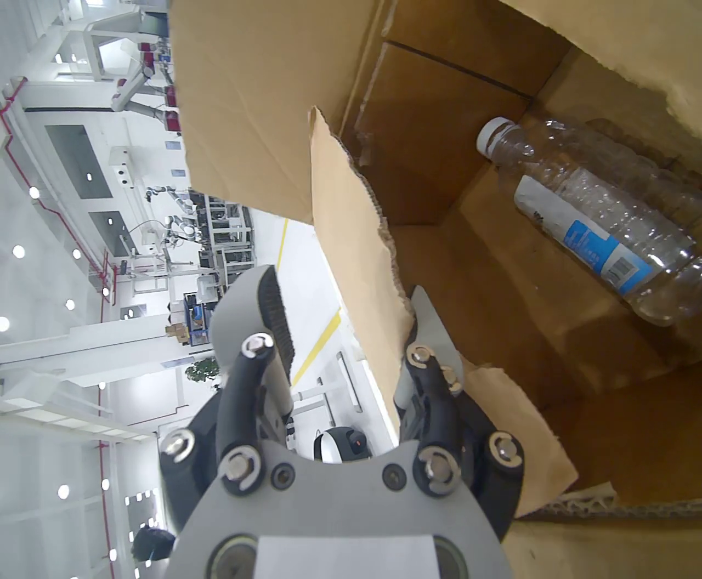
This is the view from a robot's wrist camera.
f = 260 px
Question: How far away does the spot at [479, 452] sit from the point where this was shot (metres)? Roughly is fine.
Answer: 0.07 metres.

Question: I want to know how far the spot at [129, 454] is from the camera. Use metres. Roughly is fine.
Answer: 6.61 metres.

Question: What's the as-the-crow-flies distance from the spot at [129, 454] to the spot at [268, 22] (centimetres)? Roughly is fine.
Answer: 973 centimetres.

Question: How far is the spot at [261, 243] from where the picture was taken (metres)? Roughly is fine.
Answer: 4.17 metres.

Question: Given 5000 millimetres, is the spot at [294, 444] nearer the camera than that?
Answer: Yes.

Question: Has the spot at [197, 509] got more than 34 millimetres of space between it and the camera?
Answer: Yes.

